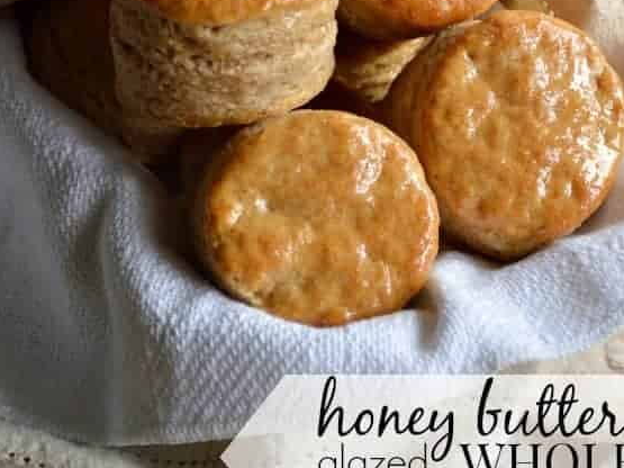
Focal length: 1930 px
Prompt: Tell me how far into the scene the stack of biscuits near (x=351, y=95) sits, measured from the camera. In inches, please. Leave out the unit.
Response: 21.6

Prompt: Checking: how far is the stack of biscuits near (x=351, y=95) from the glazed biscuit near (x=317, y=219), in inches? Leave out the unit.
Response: 2.6

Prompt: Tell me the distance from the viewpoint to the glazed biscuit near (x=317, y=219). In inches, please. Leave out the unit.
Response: 19.3

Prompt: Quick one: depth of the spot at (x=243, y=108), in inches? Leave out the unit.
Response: 19.7

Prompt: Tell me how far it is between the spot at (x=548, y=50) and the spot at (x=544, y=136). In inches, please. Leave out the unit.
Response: 1.0

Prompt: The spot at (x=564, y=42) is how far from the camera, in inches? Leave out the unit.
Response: 20.8

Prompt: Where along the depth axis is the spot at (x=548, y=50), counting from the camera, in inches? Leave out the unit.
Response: 20.7

